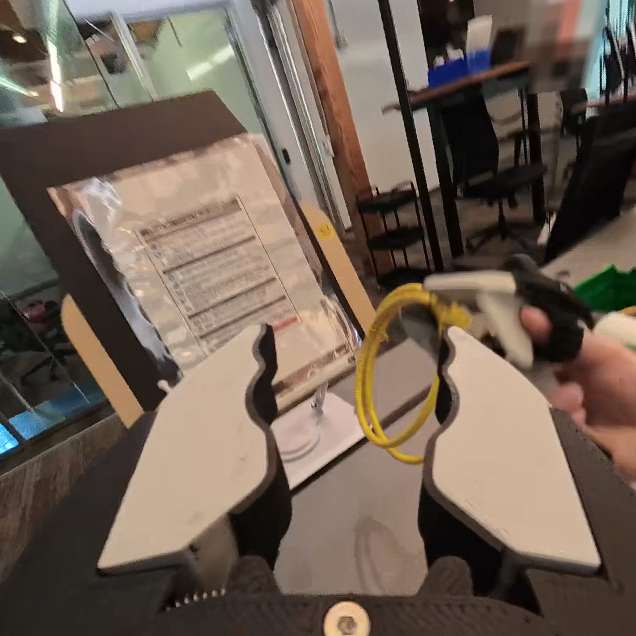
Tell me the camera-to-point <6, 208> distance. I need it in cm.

507.4

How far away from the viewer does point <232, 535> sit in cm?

6.4

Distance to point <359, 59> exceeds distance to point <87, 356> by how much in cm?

469.9

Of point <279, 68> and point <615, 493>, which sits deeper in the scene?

point <279, 68>

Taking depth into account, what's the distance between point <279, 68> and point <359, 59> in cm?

119.0

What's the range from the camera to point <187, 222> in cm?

48.7

